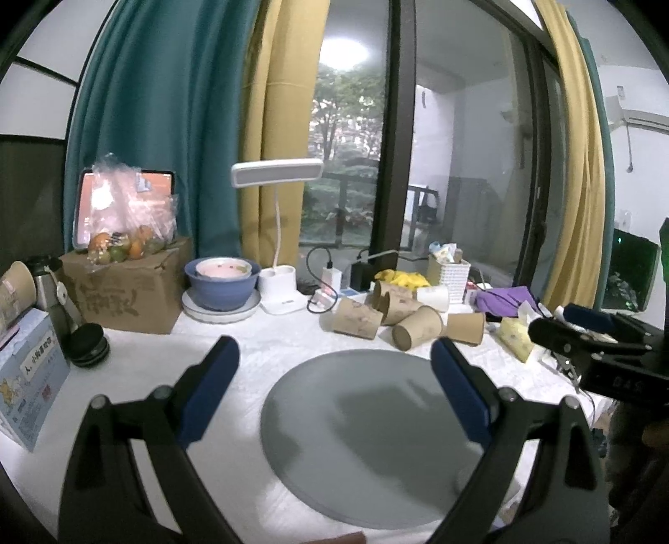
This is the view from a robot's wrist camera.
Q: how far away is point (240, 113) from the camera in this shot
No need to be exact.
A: 17 in
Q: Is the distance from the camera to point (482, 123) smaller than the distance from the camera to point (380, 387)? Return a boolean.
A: false
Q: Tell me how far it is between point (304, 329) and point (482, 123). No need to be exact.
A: 38 in
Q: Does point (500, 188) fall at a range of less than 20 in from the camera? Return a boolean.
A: false
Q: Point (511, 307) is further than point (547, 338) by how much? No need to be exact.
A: 17 in
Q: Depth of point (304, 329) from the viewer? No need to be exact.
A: 19 in
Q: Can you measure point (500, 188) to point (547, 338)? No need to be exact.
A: 40 in
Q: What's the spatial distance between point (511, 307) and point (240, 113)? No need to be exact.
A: 31 in
